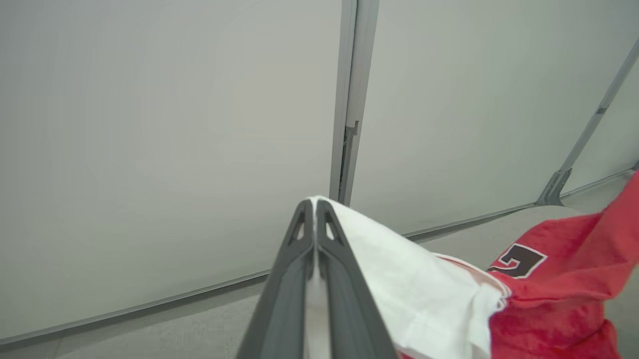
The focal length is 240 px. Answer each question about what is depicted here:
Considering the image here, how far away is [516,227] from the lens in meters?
0.515
